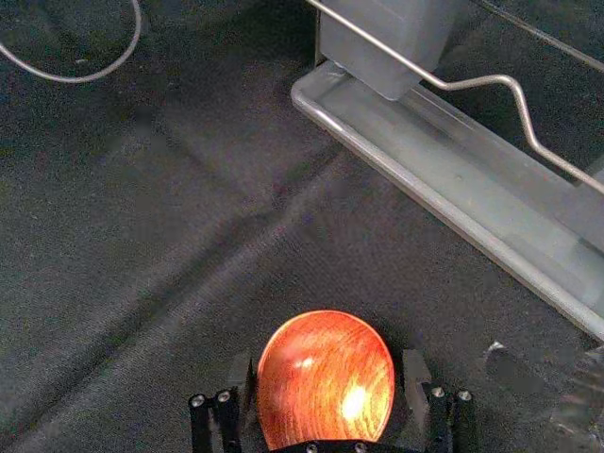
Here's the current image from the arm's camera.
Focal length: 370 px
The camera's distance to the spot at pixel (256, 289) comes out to 0.206 m.
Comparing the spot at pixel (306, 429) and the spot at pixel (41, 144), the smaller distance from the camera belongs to the spot at pixel (306, 429).
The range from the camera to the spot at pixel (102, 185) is 0.232 m.
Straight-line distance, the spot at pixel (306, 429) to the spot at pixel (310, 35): 0.269 m.
